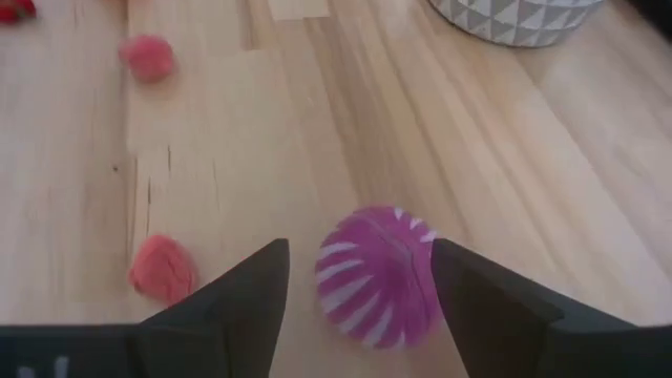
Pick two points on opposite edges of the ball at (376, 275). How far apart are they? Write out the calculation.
Physical size: about 5.5 cm
Edges: (373, 207), (381, 347)
Apparent size = sqrt((381 - 373)^2 + (347 - 207)^2) = 140 px
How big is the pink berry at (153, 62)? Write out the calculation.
Physical size: about 2.7 cm
Edges: (134, 38), (164, 77)
Apparent size = sqrt((164 - 134)^2 + (77 - 38)^2) = 49 px
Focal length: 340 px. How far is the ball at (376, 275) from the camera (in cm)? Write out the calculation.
Distance from the camera = focal length * physical size / apparent size = 340 * 5.5 / 140 = 13.4 cm
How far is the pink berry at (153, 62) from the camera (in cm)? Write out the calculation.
Distance from the camera = focal length * physical size / apparent size = 340 * 2.7 / 49 = 18.7 cm
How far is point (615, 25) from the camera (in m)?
0.264
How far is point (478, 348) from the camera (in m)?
0.080
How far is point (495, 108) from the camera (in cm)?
21.3
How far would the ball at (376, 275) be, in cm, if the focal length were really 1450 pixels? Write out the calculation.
Distance from the camera = focal length * physical size / apparent size = 1450 * 5.5 / 140 = 57.0 cm
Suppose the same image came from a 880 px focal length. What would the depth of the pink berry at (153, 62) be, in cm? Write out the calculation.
Distance from the camera = focal length * physical size / apparent size = 880 * 2.7 / 49 = 48.5 cm
